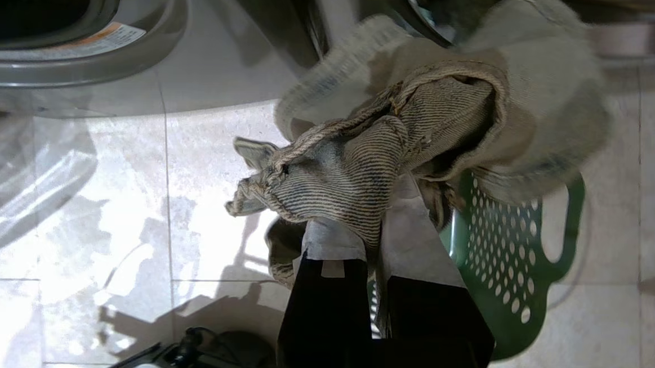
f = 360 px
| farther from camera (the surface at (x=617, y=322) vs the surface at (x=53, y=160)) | the surface at (x=53, y=160) |
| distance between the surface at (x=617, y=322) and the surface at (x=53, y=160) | 123.7 cm |
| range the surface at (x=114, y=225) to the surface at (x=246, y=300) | 34.0 cm |
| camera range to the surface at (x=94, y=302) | 82.1 cm |
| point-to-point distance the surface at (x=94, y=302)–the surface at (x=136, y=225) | 20.4 cm |
